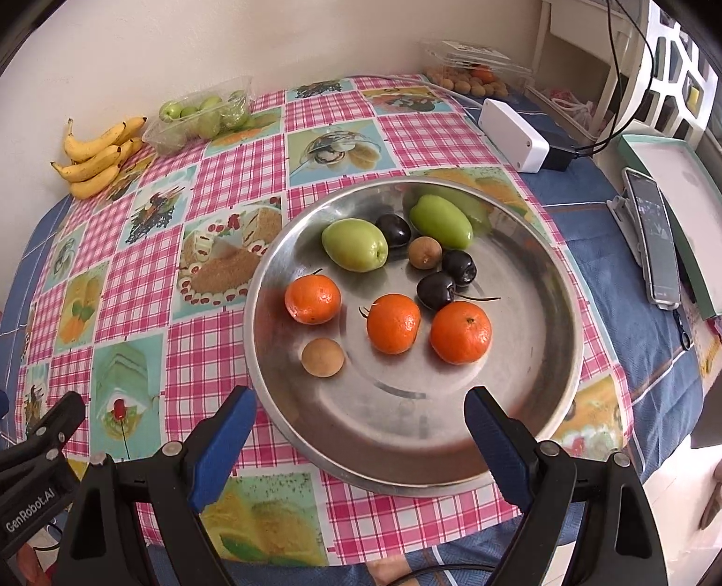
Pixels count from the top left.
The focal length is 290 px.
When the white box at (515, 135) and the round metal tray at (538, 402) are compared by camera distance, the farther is the white box.
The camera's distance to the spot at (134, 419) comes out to seventeen centimetres.
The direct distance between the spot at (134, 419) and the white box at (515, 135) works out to forty-eight centimetres.
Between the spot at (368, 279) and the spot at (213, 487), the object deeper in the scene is the spot at (368, 279).
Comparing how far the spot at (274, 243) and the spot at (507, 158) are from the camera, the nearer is the spot at (274, 243).
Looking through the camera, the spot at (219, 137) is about thirty-five centimetres away.
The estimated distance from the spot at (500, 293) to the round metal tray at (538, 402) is nine centimetres.
